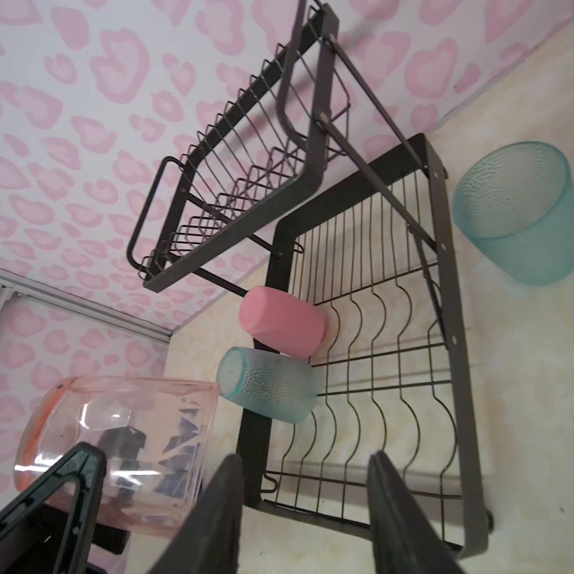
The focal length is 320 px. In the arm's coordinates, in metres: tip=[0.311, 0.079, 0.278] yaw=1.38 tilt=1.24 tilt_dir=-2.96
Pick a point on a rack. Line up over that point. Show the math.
Rack: pixel (359, 248)
Going straight down, the gripper lands at: (546, 504)
Error right in the image ≈ -0.126 m
Error up in the image ≈ 0.320 m
Image right, in the arm's axes = (cos(yaw), sin(yaw)) = (cos(1.38), sin(1.38)) = (0.190, 0.982)
Image up, in the arm's axes = (-sin(yaw), cos(yaw)) = (-0.982, 0.190)
Move = error right · image right + error up · image up = -0.126 · (0.190, 0.982) + 0.320 · (-0.982, 0.190) = (-0.338, -0.063) m
New position = tip + move = (0.311, 0.079) + (-0.338, -0.063) = (-0.027, 0.016) m
Distance to move = √((-0.338)² + (-0.063)²) = 0.344 m
Already lined up (within 0.02 m)? 0.344 ≥ 0.02, so no
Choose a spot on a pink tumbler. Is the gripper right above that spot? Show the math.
Pink tumbler: pixel (282, 321)
Going straight down, the gripper lands at: (546, 504)
Error right in the image ≈ -0.196 m
Error up in the image ≈ 0.191 m
Image right, in the arm's axes = (cos(yaw), sin(yaw)) = (cos(1.38), sin(1.38)) = (0.190, 0.982)
Image up, in the arm's axes = (-sin(yaw), cos(yaw)) = (-0.982, 0.190)
Move = error right · image right + error up · image up = -0.196 · (0.190, 0.982) + 0.191 · (-0.982, 0.190) = (-0.225, -0.156) m
New position = tip + move = (0.311, 0.079) + (-0.225, -0.156) = (0.086, -0.077) m
Distance to move = √((-0.225)² + (-0.156)²) = 0.274 m
Lined up (within 0.02 m)? 0.274 ≥ 0.02, so no
